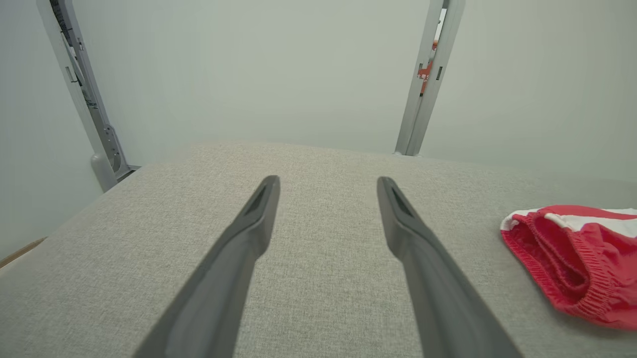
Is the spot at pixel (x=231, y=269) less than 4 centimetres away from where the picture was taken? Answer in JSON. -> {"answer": false}
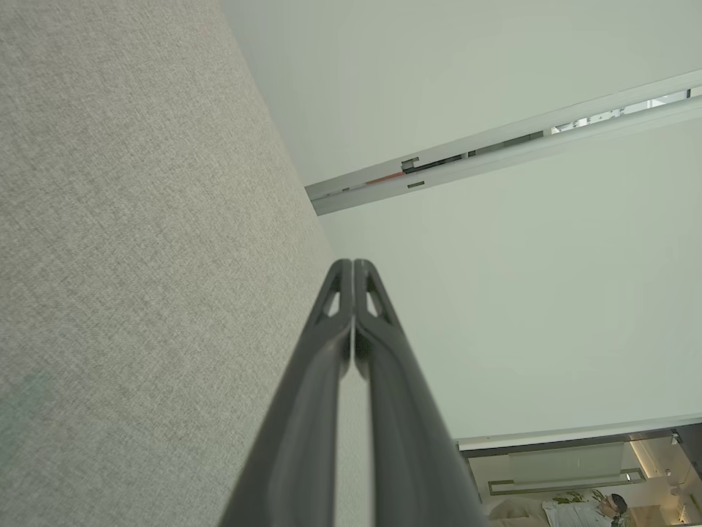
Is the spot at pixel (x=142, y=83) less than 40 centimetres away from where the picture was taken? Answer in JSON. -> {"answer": true}
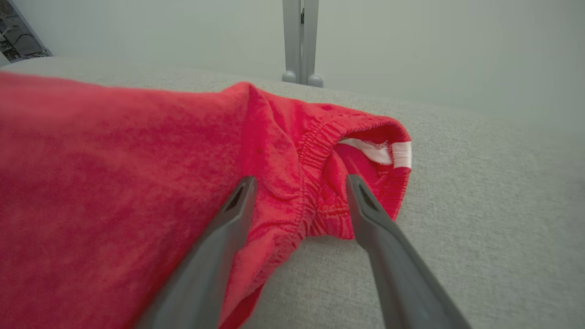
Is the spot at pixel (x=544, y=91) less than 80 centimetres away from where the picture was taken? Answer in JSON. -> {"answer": true}
